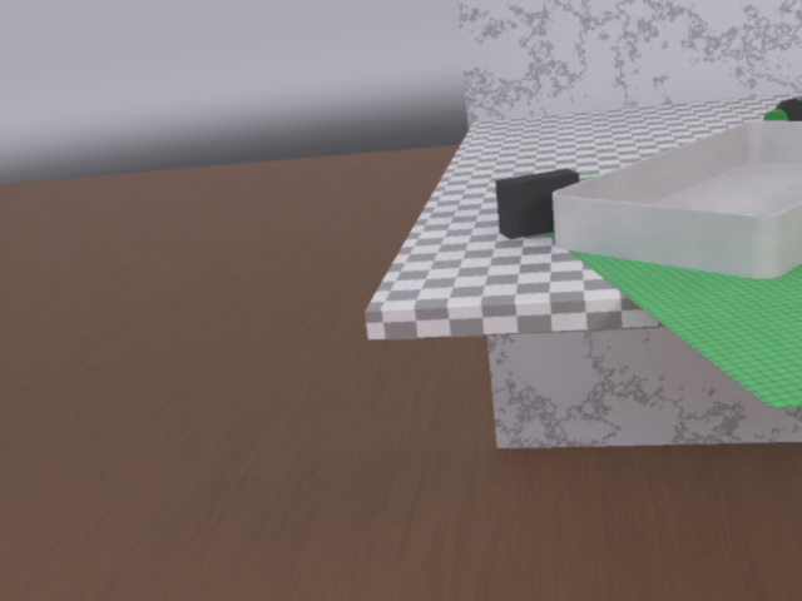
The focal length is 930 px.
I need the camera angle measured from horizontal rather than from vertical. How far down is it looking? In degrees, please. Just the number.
19
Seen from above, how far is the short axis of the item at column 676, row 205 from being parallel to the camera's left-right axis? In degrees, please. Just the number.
49
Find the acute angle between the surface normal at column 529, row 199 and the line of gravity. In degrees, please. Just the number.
90
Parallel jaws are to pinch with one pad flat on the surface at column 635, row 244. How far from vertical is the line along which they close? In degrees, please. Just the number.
90
